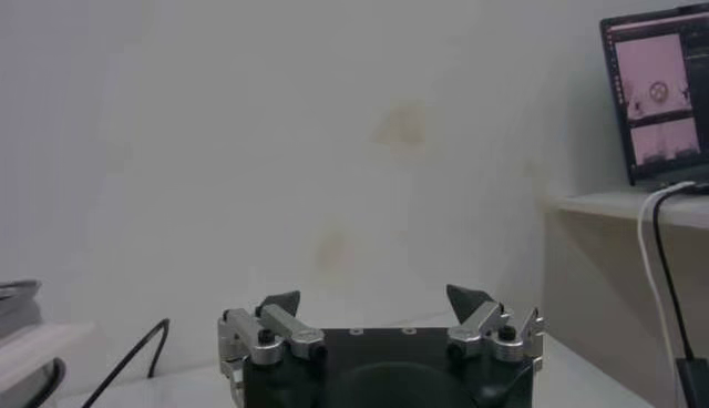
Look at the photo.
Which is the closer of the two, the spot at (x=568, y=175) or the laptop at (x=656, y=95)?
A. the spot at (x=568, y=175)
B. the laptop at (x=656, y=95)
B. the laptop at (x=656, y=95)
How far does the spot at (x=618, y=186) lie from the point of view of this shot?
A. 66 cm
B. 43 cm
A. 66 cm
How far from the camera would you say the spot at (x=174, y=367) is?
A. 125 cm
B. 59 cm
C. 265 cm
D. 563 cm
B. 59 cm
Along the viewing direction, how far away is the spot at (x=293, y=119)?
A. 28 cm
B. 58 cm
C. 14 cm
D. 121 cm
B. 58 cm
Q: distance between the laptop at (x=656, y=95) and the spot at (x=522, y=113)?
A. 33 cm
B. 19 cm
B. 19 cm
